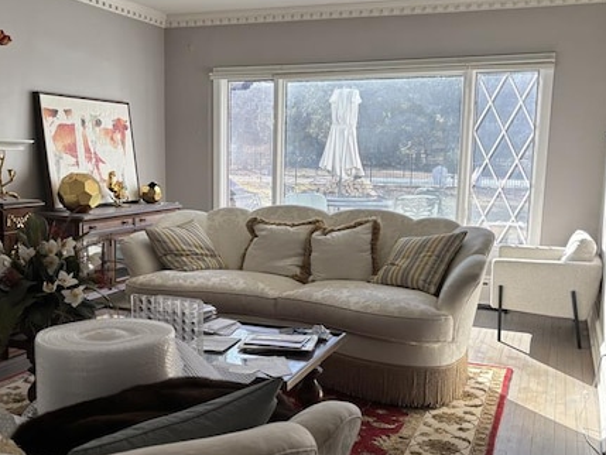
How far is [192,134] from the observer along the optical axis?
21.3 feet

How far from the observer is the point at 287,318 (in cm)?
364

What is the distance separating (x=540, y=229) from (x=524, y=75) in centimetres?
124

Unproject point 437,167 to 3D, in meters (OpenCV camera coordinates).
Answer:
(1.14, -0.51, 5.79)

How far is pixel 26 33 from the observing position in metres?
4.81

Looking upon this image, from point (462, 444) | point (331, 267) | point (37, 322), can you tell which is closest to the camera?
point (37, 322)

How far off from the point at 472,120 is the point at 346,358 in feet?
9.53

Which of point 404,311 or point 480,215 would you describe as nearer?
point 404,311

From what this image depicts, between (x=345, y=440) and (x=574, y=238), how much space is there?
397 cm

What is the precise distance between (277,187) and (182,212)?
5.67 feet

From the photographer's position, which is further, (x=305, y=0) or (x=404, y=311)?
(x=305, y=0)

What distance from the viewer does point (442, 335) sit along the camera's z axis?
10.8ft

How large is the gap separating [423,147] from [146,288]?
2932 mm

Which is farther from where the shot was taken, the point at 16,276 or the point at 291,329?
the point at 291,329

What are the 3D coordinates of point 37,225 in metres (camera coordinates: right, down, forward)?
(-0.96, -0.01, 2.37)

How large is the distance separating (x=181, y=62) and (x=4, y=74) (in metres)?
2.10

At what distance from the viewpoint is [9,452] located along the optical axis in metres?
0.98

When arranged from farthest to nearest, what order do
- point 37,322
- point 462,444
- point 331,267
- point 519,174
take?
point 519,174 → point 331,267 → point 462,444 → point 37,322

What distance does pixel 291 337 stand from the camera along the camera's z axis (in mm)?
2868

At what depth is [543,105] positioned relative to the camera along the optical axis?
5.42 meters

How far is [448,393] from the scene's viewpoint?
3.39 meters

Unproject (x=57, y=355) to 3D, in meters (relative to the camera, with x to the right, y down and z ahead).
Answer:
(-0.57, 0.30, 1.52)

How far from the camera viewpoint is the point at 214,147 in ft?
21.1
